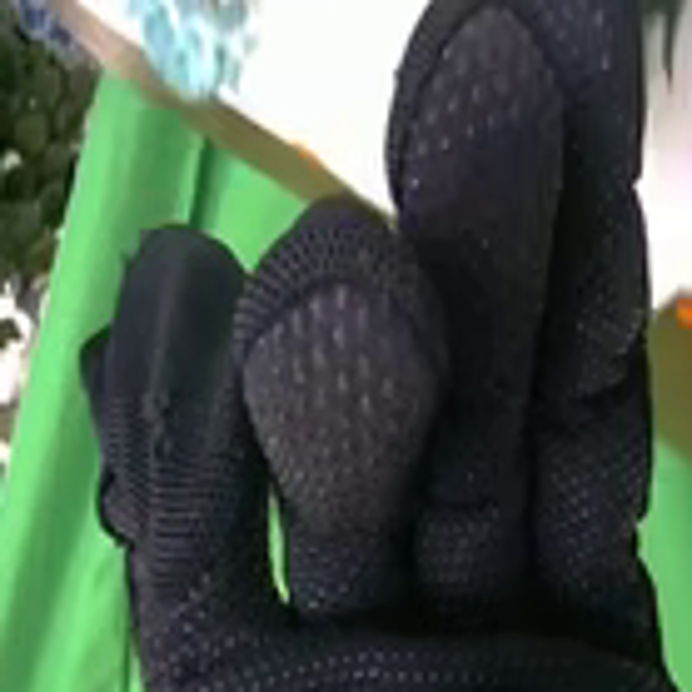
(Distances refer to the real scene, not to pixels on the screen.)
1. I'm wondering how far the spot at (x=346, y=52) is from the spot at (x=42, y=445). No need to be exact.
~1.23 meters
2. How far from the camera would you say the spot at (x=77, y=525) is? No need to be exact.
~1.25 meters
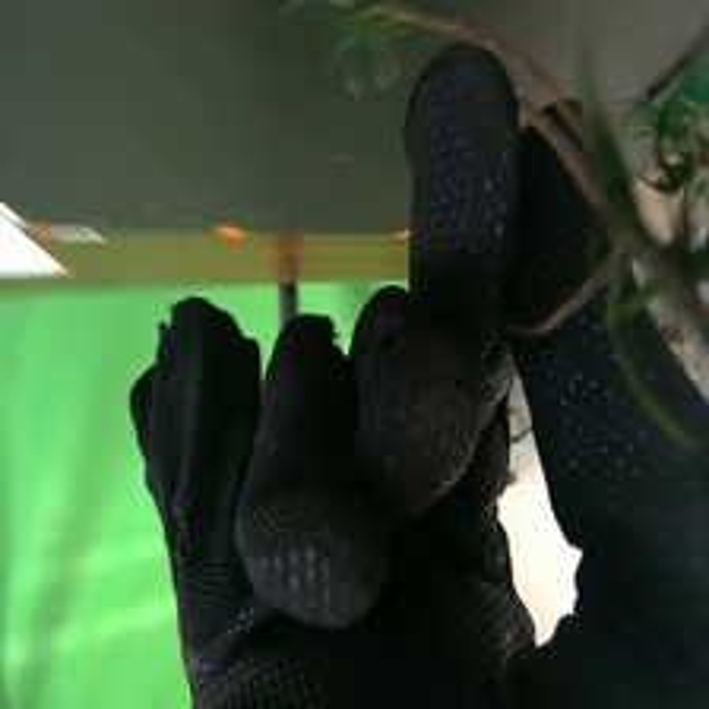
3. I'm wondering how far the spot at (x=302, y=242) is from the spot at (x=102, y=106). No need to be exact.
~0.16 meters
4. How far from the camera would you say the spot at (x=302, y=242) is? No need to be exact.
~0.29 meters
